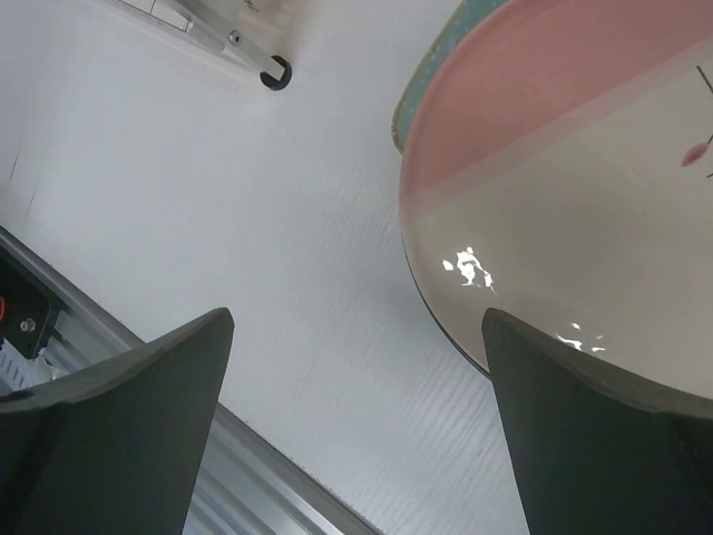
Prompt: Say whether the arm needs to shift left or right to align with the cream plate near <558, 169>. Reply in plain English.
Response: The cream plate near <558, 169> is positioned to the gripper's right.

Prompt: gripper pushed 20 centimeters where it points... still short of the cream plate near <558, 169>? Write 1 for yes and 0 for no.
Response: 0

